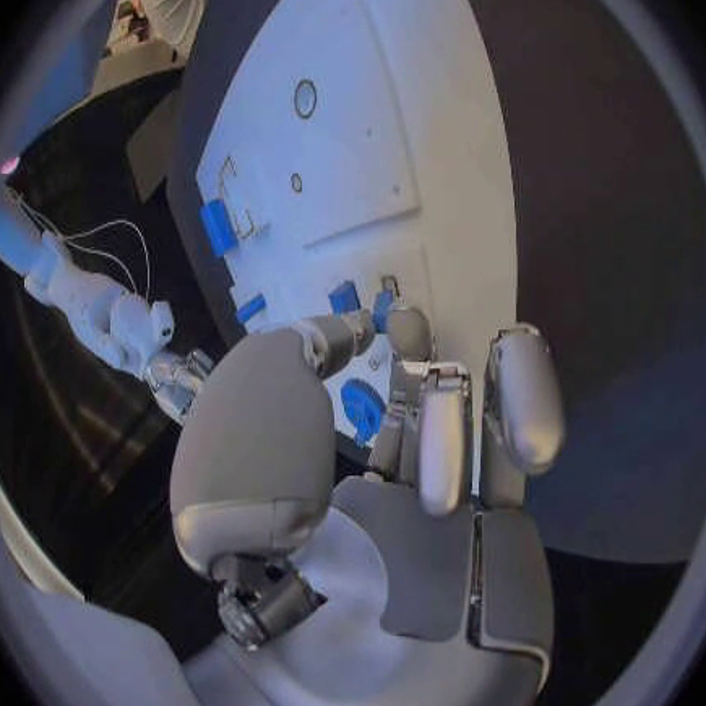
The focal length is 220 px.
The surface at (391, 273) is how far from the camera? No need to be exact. ~5 inches
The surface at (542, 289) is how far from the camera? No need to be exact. ~4 inches
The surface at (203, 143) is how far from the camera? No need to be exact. ~8 inches
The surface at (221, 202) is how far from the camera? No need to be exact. ~9 inches
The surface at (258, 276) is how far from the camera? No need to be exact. ~10 inches
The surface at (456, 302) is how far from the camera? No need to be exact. ~5 inches
